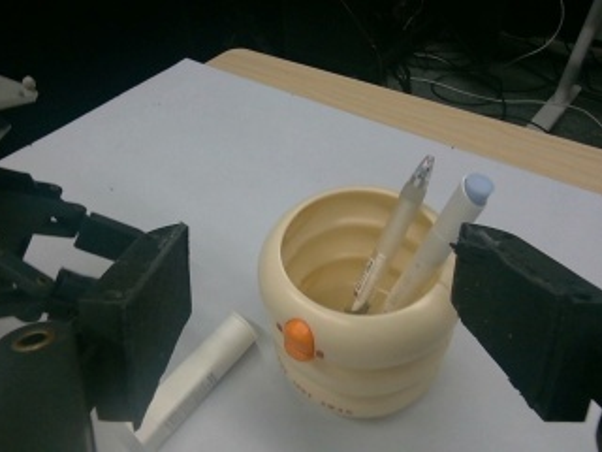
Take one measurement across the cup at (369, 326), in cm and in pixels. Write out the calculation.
Physical size ≈ 12.3 cm
Endpoints: (334, 191), (392, 411)
Size in the image = √((392 - 334)² + (411 - 191)²) = 228 px
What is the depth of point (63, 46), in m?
0.950
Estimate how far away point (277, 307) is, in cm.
18.6
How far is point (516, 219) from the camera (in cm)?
32.3
